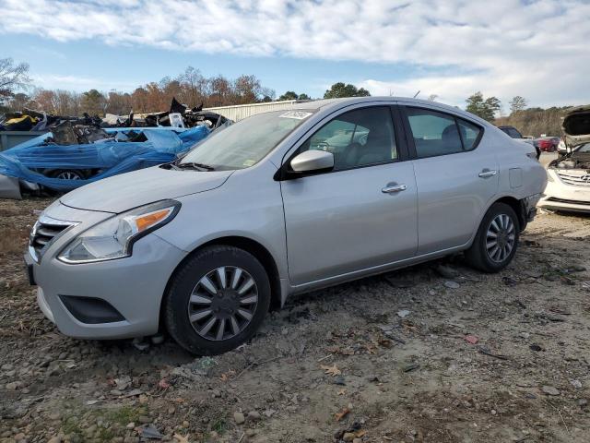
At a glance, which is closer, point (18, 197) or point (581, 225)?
point (581, 225)

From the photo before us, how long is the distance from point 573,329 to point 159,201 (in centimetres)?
317

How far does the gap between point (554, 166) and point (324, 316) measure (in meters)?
6.92

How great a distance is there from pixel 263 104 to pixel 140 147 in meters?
15.9

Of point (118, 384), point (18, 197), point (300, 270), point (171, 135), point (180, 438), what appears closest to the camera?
point (180, 438)

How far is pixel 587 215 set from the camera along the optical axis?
822 cm

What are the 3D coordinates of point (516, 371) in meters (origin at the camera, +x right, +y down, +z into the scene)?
(1.39, 0.94, 2.92)

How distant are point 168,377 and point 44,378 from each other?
0.77 meters

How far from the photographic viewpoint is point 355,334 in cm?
344

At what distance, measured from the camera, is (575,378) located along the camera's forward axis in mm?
2842

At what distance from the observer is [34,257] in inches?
119

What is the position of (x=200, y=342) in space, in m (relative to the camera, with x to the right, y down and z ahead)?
(-0.60, 0.77, 2.94)

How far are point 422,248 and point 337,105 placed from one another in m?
1.41

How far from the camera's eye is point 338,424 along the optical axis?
2439mm

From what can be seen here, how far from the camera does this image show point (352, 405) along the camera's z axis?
259 cm

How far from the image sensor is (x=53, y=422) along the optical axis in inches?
95.5

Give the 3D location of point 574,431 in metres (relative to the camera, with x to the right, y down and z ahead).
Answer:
(1.41, 1.06, 2.35)

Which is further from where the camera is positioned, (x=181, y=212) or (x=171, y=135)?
(x=171, y=135)

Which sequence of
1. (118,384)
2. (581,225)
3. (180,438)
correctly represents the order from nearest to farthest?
(180,438)
(118,384)
(581,225)

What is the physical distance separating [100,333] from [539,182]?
438cm

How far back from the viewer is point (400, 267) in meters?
3.94

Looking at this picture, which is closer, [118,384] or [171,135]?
[118,384]

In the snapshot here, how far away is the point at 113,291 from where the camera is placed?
2674mm
